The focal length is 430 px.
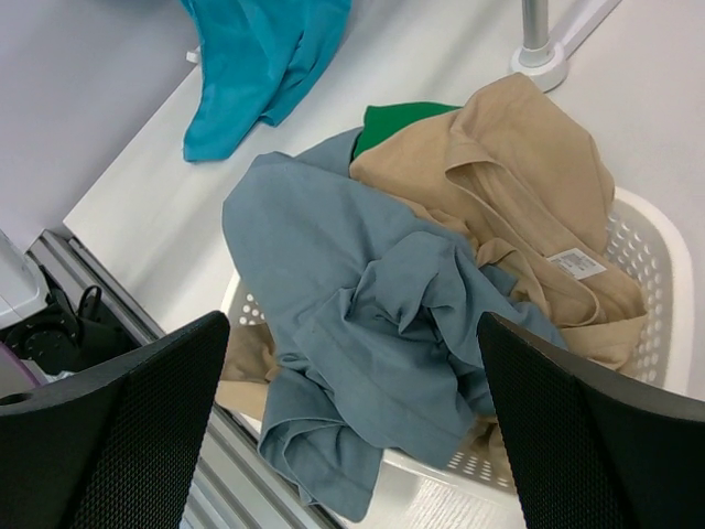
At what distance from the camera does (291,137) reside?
1.936 ft

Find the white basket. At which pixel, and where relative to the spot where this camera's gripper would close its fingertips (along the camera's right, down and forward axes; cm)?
(661, 254), offset (21.5, -2.6, 15.1)

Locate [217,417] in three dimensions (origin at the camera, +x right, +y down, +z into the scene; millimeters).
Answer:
(-149, 159, 456)

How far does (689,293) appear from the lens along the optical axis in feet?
0.90

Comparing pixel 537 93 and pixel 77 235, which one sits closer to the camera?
pixel 537 93

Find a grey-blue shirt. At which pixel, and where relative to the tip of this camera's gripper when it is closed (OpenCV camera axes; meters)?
(364,310), offset (0.006, 0.016, 0.184)

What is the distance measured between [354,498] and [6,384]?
1.880 ft

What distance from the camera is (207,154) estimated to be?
61.5 centimetres

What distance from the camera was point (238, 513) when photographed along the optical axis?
1.334ft

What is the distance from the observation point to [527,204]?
12.14 inches

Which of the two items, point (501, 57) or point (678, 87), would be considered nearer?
point (678, 87)

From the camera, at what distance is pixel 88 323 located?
50.0cm

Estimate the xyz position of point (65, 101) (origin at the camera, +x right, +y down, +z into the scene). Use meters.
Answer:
(-0.443, -0.251, 0.645)

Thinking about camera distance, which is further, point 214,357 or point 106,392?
point 214,357

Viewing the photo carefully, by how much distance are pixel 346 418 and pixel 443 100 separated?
0.40m

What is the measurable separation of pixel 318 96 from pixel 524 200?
1.295 feet

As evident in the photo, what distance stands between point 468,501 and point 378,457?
105mm

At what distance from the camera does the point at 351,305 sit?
0.33 m

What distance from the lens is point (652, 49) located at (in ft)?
1.48
